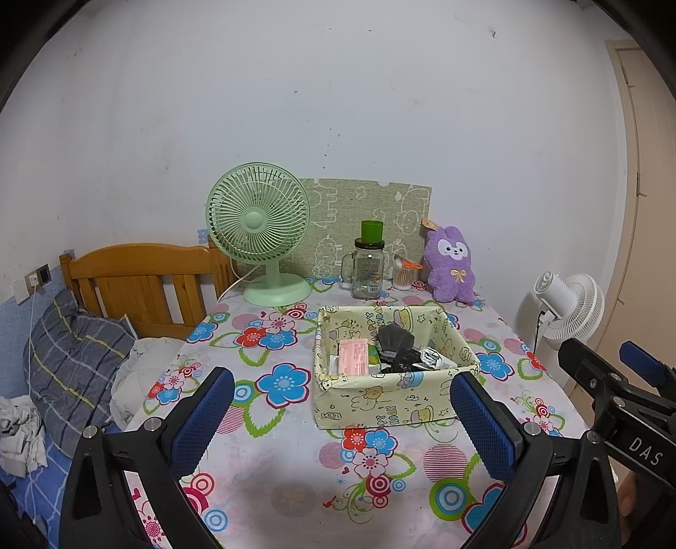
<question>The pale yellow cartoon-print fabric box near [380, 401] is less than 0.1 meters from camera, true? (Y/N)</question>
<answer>N</answer>
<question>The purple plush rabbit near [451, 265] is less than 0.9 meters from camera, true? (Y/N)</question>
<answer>Y</answer>
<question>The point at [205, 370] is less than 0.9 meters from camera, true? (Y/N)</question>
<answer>Y</answer>
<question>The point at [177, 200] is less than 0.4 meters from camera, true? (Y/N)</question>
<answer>N</answer>
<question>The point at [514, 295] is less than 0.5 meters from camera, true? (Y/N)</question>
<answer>N</answer>
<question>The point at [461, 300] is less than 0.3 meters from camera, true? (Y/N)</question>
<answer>N</answer>
